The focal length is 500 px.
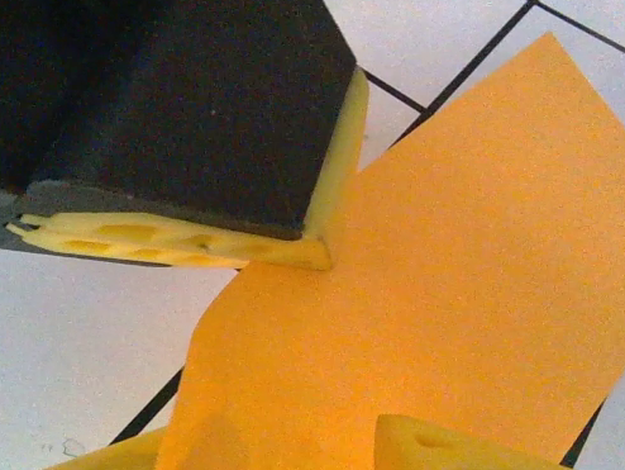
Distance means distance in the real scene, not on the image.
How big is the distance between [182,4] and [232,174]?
0.022 metres

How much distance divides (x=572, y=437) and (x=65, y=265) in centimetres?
16.0

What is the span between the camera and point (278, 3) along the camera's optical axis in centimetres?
7.5

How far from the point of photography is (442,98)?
0.689 feet

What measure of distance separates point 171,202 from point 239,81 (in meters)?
0.020

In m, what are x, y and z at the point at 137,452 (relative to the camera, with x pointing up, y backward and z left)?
(-0.033, -0.073, 0.027)

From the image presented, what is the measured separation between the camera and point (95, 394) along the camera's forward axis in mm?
133

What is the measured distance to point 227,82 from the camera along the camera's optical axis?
0.067 m

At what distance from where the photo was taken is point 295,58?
77 millimetres

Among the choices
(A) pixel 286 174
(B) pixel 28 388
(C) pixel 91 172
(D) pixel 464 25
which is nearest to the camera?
(C) pixel 91 172

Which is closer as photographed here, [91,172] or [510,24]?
[91,172]

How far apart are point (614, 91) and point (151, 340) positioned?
21.7 centimetres

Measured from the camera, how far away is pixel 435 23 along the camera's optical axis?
0.765 ft

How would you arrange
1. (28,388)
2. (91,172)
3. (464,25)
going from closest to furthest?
(91,172), (28,388), (464,25)

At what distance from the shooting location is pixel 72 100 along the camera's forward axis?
0.060 m

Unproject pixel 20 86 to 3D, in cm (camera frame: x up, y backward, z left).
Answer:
(1.7, -5.6, 3.3)

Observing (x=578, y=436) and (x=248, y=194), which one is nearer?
(x=248, y=194)

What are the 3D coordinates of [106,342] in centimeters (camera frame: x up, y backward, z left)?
(-3.1, -14.0, 6.0)

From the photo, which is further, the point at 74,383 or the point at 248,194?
the point at 74,383

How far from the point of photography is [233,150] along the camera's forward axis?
2.65 inches

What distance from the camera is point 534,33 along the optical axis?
24.0cm

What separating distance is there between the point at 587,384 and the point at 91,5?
161 mm
